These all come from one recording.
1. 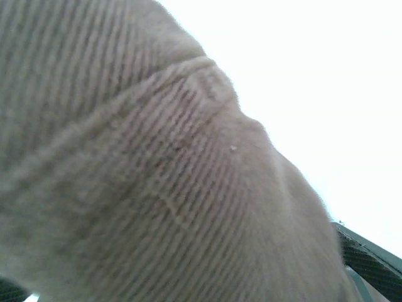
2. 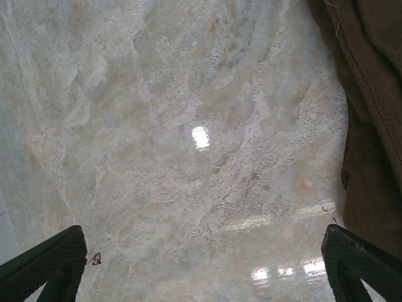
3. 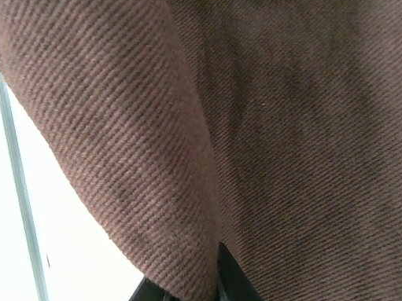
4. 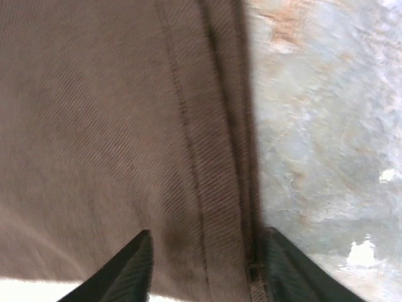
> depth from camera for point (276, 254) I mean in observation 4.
7.8 centimeters.
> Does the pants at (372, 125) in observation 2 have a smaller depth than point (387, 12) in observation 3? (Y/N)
N.
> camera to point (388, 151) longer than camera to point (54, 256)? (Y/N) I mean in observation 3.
N.
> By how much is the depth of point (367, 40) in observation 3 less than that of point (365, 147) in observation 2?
8.0 centimeters.
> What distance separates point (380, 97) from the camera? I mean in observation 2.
15.8 centimeters.
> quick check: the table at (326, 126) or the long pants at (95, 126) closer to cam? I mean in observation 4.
The table.
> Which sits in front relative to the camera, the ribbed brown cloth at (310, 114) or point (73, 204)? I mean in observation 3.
The ribbed brown cloth at (310, 114).
